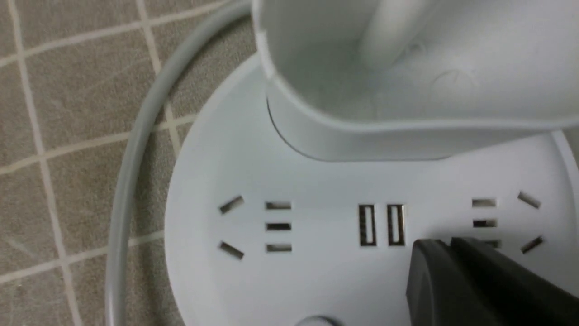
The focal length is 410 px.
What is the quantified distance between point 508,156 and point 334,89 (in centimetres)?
5.7

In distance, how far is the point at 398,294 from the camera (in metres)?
0.122

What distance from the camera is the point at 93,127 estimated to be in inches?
5.94

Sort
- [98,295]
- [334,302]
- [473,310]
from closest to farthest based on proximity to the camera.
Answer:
[473,310], [334,302], [98,295]

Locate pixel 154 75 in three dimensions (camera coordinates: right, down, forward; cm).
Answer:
(-5.1, -3.4, 15.3)

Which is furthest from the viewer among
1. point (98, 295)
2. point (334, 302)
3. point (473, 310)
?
point (98, 295)

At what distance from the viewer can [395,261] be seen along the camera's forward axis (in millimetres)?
123

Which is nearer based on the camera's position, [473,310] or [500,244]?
[473,310]

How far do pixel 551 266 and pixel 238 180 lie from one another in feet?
0.325

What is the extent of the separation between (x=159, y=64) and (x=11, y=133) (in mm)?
59

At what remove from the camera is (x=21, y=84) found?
152mm

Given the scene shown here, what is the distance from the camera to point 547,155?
128 mm

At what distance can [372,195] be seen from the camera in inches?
4.88

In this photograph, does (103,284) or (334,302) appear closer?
(334,302)

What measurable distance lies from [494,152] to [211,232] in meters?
0.090

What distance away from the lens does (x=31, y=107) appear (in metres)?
0.151

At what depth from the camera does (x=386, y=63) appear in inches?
4.82

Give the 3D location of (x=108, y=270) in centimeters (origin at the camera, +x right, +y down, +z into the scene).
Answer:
(-6.1, 3.4, 13.8)

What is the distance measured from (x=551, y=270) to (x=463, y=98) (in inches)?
2.33

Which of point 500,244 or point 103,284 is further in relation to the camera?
point 103,284

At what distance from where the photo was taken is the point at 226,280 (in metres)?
0.121

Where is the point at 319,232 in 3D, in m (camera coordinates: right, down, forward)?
(0.008, 0.019, 0.123)

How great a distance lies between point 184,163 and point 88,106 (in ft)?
0.177
